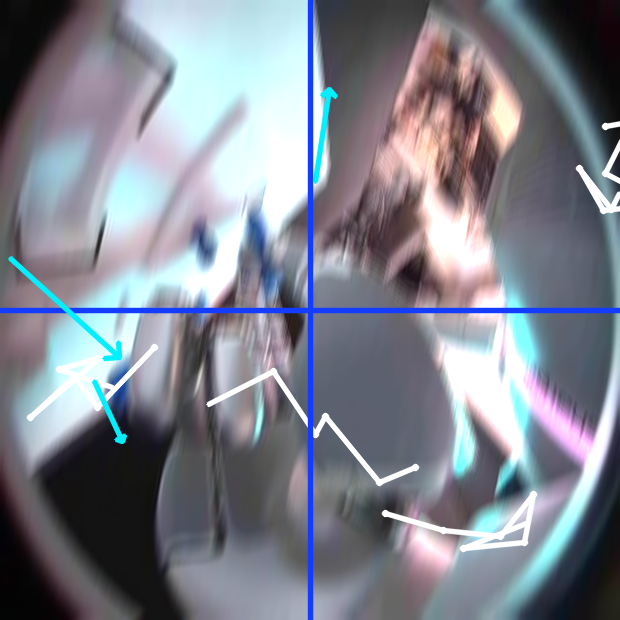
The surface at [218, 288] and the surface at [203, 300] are 42 millimetres apart.
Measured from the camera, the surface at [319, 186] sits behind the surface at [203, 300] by 42 millimetres.
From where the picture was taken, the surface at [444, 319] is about 365 millimetres away.
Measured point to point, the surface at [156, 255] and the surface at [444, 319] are 537 millimetres apart.
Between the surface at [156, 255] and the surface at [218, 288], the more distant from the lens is the surface at [218, 288].
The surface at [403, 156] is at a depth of 2263 millimetres.
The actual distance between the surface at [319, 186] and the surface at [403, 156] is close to 3249 millimetres.
